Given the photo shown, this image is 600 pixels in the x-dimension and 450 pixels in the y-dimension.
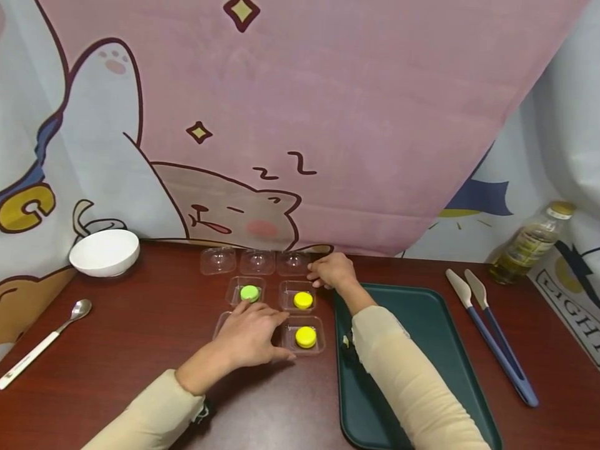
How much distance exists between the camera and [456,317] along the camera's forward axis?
0.589m

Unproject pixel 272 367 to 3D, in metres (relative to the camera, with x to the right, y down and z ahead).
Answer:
(-0.047, 0.265, 0.490)

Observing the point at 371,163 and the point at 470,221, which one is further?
the point at 470,221

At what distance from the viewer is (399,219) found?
1.818 ft

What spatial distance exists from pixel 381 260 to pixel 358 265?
6.1cm

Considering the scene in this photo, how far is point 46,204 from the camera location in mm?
471

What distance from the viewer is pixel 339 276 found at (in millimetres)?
517

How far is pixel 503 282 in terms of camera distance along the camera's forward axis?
673 mm

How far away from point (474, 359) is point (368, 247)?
0.277 metres

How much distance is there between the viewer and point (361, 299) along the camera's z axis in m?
0.466

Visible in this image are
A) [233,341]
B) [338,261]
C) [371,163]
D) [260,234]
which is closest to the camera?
[233,341]

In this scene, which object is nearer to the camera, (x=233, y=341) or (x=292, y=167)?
(x=233, y=341)

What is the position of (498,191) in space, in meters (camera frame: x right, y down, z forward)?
(0.348, -0.066, 0.541)

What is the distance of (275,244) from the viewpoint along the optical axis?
2.153 ft

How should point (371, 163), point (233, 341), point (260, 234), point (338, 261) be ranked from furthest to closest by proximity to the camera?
point (260, 234) → point (338, 261) → point (371, 163) → point (233, 341)

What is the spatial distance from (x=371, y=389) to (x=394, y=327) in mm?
137

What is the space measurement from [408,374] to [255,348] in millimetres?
198

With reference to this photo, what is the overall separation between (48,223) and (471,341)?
2.554 ft

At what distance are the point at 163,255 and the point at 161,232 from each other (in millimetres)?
59

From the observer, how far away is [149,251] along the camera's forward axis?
671 mm

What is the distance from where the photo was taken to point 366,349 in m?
0.419

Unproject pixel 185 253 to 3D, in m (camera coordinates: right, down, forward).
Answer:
(-0.268, 0.074, 0.669)
